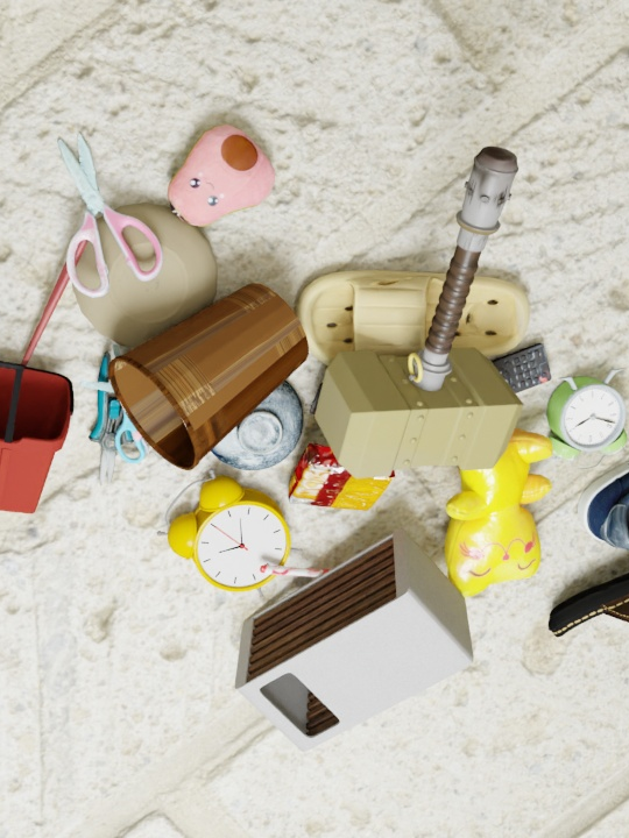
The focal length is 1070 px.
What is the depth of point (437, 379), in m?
0.971
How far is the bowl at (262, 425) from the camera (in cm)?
114.8
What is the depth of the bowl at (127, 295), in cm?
109.1
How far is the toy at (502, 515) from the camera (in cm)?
120.8
